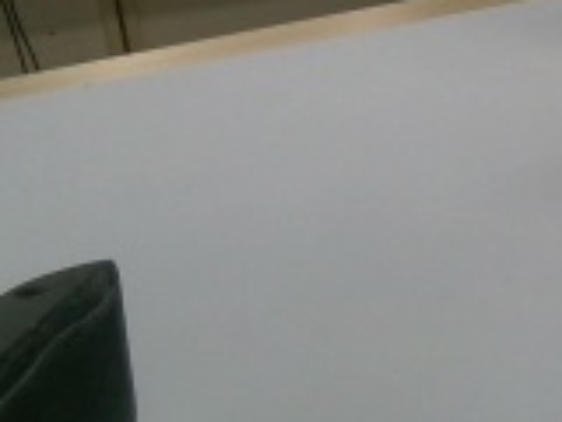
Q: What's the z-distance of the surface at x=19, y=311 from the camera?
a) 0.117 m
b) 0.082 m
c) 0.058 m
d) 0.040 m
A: b
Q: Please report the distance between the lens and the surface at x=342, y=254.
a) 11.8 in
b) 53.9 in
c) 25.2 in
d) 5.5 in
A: a
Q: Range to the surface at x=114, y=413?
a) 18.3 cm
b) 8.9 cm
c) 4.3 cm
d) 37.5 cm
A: b
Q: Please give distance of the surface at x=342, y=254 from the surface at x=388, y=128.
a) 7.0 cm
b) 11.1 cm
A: b
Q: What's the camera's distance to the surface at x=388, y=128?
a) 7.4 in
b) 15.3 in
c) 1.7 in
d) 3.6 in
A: b
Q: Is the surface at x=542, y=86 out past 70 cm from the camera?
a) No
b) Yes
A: a
